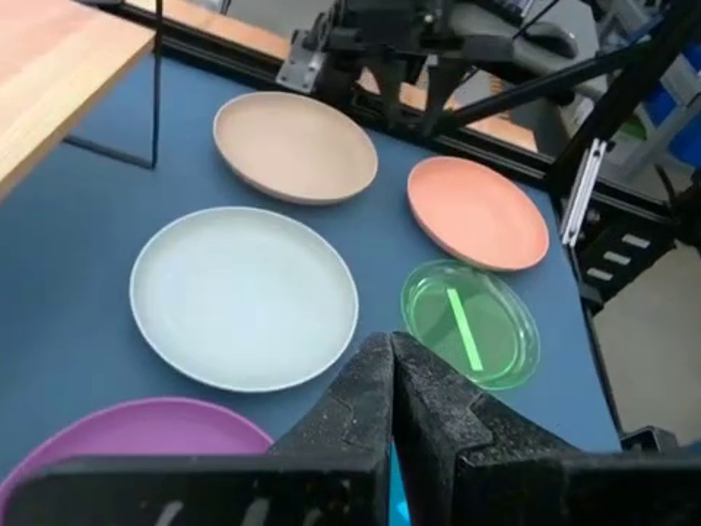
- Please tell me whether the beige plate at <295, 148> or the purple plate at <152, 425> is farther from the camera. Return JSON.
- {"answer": "beige plate"}
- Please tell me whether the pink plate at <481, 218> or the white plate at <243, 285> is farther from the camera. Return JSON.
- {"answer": "pink plate"}
